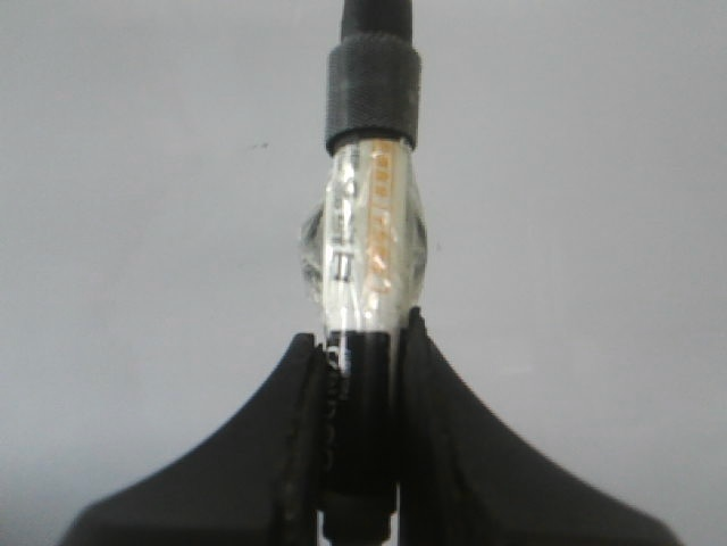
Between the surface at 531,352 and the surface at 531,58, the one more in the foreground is the surface at 531,58.
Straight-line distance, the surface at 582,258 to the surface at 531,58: 110 millimetres.
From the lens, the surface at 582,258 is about 303 millimetres away.
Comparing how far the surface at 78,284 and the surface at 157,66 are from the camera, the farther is the surface at 78,284.
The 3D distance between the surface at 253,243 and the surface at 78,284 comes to 96 millimetres.
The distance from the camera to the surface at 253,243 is 294 millimetres.
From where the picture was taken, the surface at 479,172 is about 284 millimetres away.
